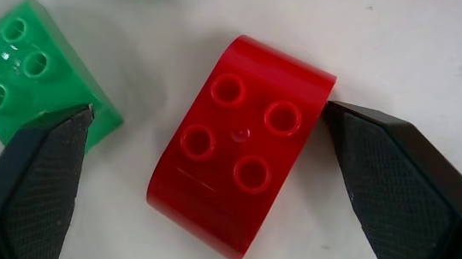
Query: On which side should I place a label so it stays clear of the large green block at (36, 74), right or left?
Result: right
Query: Which way should the gripper drift, right or left, to bump into the large green block at (36, 74)?
Result: left
Query: When a scanner sweeps this picture from top to bottom, does it reach the red block at (244, 142) later than the large green block at (36, 74)?
Result: yes
